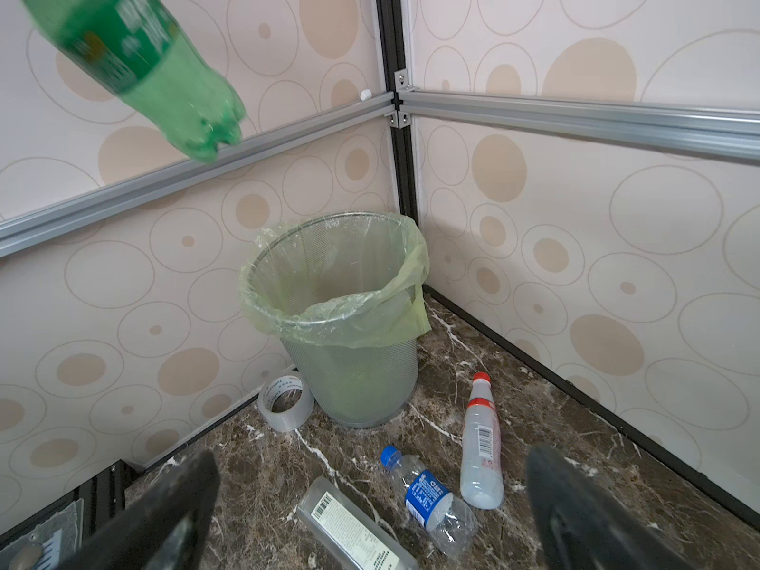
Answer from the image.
To pass between the green-labelled bottle @ (x=123, y=40) and the white-label bottle @ (x=481, y=470) without going around either, which side of the green-labelled bottle @ (x=123, y=40) should the fingers skim past, right or left?
(A) left
(B) right
B

If the image were flipped top to bottom before planning, on which side, left or right, would the green-labelled bottle @ (x=123, y=40) appear?
(A) right
(B) left
B

In standard image coordinates, where y grows downward, which of the white-label bottle @ (x=481, y=470) or the green-labelled bottle @ (x=123, y=40) has the larger y value?
(A) the green-labelled bottle
(B) the white-label bottle
B

A caption banner slides in from one edge of the photo. From which edge, bottom or top, must it come to cover the white-label bottle @ (x=481, y=470) before the green-labelled bottle @ (x=123, y=40)?
(A) top
(B) bottom
B

Were the white-label bottle @ (x=481, y=470) moved across to the gripper's other side, would it appear right of the gripper in the image?
(A) no
(B) yes
A

